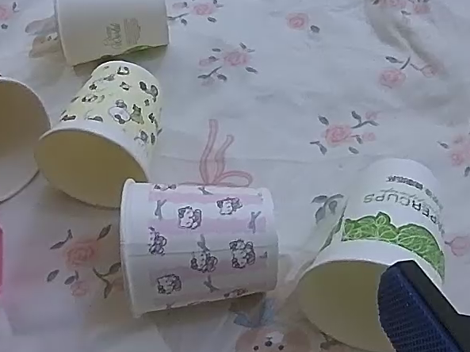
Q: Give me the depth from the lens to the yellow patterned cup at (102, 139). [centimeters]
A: Depth: 25.9cm.
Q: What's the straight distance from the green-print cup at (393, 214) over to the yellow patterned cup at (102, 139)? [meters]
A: Estimated: 0.152m.
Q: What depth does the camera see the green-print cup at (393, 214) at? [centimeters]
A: Its depth is about 20.5cm.
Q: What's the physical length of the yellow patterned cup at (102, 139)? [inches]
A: Estimated 3.6in.
